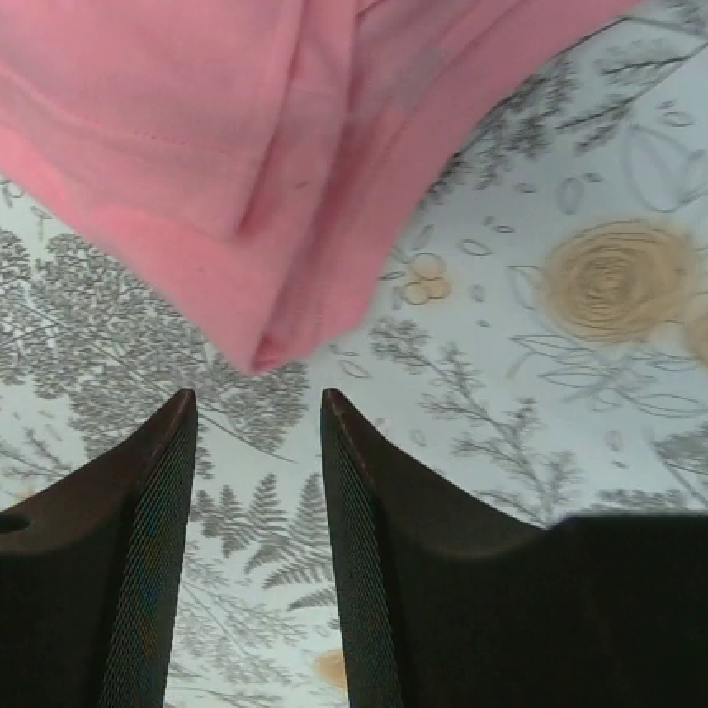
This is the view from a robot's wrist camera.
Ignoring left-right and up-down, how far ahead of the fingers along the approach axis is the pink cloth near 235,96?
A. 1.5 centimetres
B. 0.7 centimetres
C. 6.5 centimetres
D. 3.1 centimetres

C

